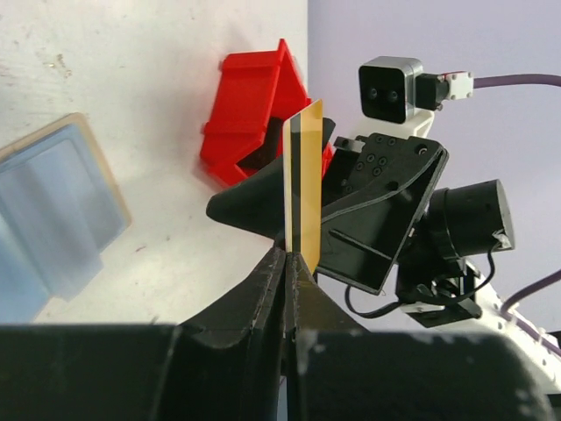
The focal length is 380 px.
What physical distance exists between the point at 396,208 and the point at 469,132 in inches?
23.63

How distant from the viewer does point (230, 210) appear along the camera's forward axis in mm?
240

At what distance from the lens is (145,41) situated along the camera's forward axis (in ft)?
1.165

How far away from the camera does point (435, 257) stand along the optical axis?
1.063 ft

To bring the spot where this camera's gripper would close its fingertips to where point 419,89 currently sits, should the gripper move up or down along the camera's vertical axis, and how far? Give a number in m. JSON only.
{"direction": "up", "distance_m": 0.102}

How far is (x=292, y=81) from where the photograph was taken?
51.5cm

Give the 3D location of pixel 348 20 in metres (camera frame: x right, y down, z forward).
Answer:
(0.140, -0.388, 0.772)

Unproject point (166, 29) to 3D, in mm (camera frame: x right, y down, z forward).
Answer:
(-112, -179, 381)

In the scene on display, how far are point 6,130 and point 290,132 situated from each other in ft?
0.702

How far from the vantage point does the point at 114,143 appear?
32.9 centimetres

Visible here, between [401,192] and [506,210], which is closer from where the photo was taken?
[401,192]

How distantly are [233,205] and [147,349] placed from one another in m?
0.209

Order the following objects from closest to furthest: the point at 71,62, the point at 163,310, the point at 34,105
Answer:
the point at 34,105 → the point at 71,62 → the point at 163,310

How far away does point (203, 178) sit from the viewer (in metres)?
0.458

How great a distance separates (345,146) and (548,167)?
61.1 cm

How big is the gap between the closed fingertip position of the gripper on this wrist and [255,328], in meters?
0.075

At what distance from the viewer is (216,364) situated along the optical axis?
0.043 meters

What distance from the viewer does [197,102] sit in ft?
1.441

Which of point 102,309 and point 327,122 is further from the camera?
point 102,309

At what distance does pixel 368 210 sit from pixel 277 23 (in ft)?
1.703

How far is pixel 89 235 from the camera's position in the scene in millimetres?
309

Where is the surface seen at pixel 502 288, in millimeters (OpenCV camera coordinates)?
(469, 164, 771)

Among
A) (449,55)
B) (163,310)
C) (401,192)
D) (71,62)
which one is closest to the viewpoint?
(401,192)

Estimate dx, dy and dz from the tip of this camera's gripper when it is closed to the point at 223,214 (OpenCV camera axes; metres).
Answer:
(-0.037, -0.016, 0.088)

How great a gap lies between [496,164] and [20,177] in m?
0.760

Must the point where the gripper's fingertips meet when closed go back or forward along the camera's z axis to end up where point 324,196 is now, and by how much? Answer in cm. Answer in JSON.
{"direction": "forward", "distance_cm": 13.5}

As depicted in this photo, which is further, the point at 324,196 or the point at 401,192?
the point at 324,196
